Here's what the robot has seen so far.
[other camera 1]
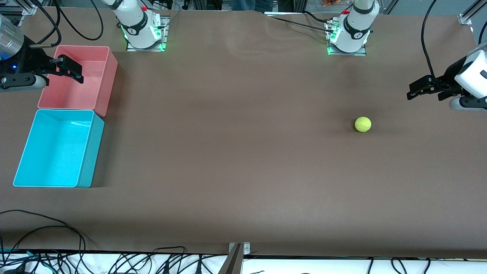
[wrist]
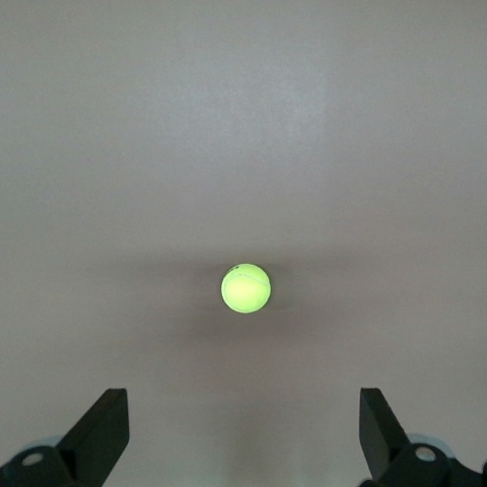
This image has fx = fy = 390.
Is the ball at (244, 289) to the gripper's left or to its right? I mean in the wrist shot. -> left
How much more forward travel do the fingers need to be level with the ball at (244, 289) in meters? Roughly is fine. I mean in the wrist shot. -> 0.34
